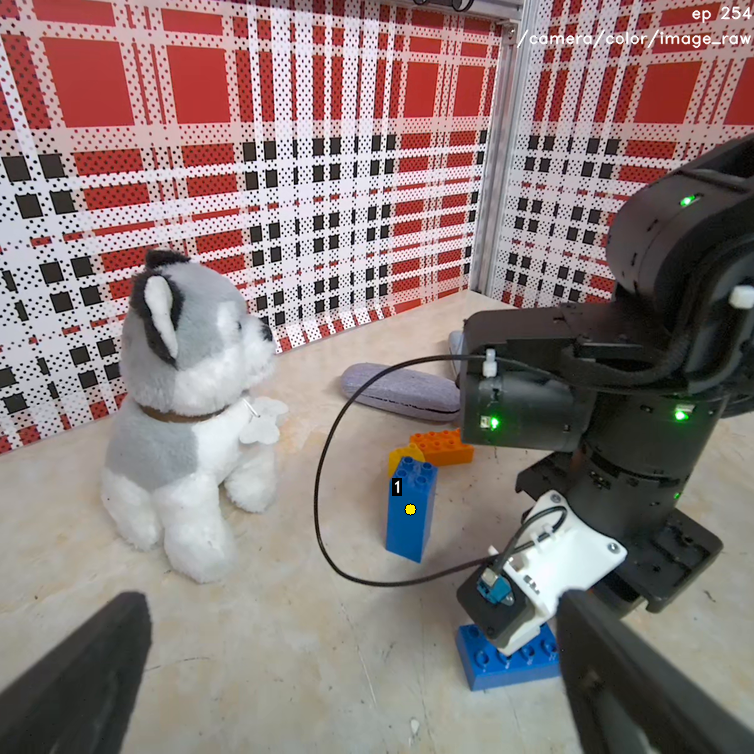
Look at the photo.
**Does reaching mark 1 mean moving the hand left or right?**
Right.

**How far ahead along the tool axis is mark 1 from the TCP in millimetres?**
195 mm.

